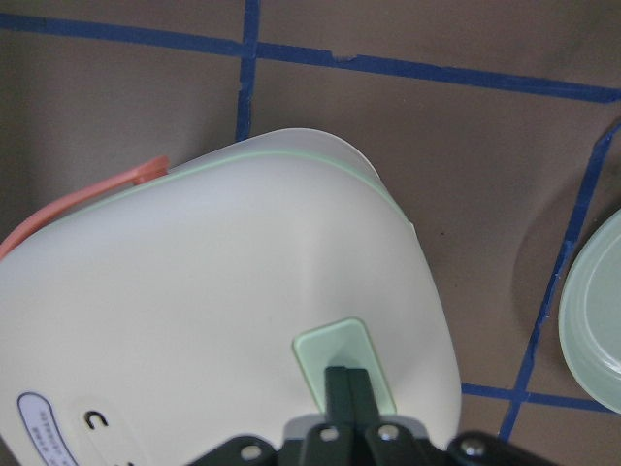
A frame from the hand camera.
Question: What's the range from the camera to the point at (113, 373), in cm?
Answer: About 15.6 cm from the camera.

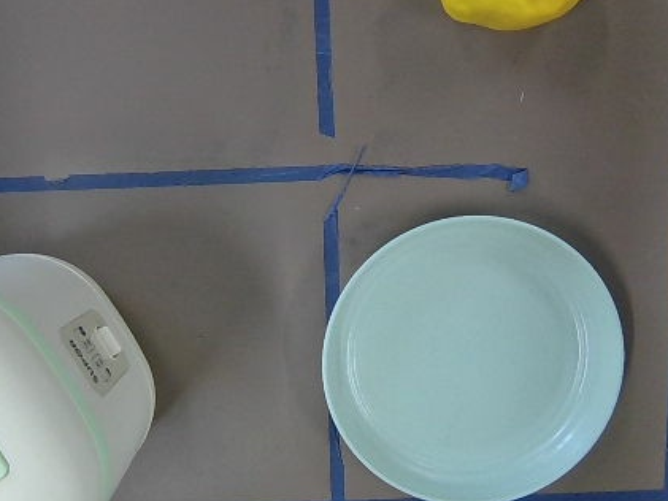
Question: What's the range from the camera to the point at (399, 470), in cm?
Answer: About 50.2 cm from the camera.

